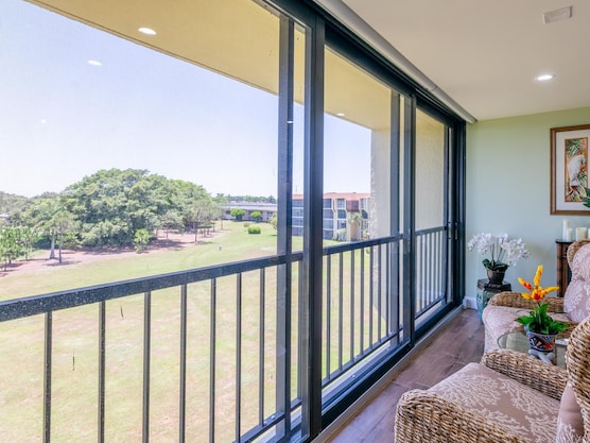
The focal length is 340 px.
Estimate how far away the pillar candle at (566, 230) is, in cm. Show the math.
Edges: (567, 219), (566, 241)
Real size ≈ 23.2 cm
Size in the image = √((567 − 566)² + (241 − 219)²) = 22 px
Depth = focal length × real size ÷ size in the image = 340 × 23.2 ÷ 22 = 358.5 cm
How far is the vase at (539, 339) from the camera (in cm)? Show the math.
Edges: (526, 333), (556, 338)
Real size ≈ 15.3 cm
Size in the image = √((556 − 526)² + (338 − 333)²) = 30 px
Depth = focal length × real size ÷ size in the image = 340 × 15.3 ÷ 30 = 173.4 cm
